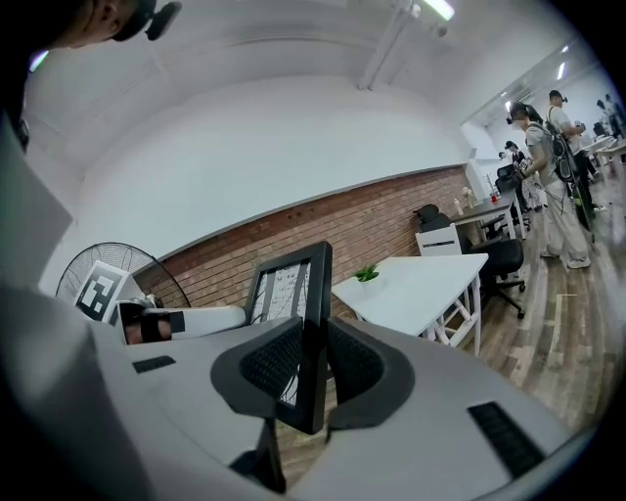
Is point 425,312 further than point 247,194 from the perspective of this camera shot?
No

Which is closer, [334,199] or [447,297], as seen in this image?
[447,297]

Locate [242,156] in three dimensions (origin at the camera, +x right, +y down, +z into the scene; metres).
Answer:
(-0.530, -0.665, 0.927)

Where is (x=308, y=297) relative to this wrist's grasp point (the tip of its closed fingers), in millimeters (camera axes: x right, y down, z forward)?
(2, -10, 13)

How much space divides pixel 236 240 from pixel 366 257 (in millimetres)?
1054

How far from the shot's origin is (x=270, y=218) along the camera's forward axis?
1105 millimetres

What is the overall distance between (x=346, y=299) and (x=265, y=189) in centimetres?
88.5

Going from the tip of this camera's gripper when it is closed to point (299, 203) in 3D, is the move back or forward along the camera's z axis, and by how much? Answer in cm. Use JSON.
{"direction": "forward", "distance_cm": 94.4}

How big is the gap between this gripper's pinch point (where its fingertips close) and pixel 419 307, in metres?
0.517

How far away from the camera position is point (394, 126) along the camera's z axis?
1341 millimetres

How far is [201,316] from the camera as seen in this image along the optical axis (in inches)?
4.27

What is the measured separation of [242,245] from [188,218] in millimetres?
428

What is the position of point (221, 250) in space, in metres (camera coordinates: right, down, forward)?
(-0.695, 0.025, 1.006)

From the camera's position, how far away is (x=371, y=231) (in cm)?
126.2

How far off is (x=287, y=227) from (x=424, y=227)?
1.208 m

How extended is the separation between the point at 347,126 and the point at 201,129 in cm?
129.4

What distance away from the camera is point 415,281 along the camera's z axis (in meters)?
0.621

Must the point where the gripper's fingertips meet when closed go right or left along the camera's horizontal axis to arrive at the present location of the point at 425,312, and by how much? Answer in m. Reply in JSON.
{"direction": "right", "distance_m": 0.365}

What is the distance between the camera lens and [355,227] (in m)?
1.236

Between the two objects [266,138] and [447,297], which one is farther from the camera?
[266,138]

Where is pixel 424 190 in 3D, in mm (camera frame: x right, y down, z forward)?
(1335, -681, 1487)

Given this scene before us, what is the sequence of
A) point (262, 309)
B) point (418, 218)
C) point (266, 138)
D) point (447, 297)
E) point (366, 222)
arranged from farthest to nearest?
point (418, 218) > point (366, 222) > point (266, 138) > point (447, 297) > point (262, 309)

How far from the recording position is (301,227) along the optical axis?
3.759ft

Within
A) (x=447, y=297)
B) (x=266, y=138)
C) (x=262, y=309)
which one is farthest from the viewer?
(x=266, y=138)

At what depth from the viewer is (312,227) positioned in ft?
3.816

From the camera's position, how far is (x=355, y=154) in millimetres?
1162

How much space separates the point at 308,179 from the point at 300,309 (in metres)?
1.078
